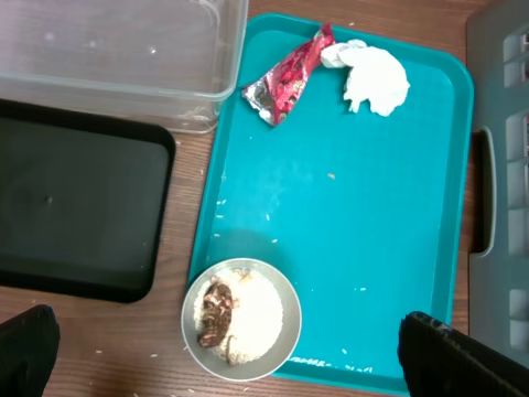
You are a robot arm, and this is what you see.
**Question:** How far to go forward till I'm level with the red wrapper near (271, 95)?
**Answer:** Around 13.6in forward.

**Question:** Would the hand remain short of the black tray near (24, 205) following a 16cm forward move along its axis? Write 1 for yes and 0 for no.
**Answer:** 1

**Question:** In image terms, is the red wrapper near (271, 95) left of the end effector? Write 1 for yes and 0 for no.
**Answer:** 0

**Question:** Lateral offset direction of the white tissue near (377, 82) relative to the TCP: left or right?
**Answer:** Right, judging by the image.

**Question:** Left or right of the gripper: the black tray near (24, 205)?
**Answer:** Looks like left.

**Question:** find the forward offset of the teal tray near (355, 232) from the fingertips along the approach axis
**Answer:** About 11.4in along the axis.

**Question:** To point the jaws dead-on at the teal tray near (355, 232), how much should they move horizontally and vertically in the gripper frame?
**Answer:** It's 5.8in right and 5.8in down in the gripper's frame.

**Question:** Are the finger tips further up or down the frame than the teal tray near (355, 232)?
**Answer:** In the frame, the finger tips appear further down.

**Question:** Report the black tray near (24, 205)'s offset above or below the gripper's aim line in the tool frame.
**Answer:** Move 4.1in down.

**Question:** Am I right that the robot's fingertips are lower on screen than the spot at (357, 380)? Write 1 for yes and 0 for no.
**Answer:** 0.

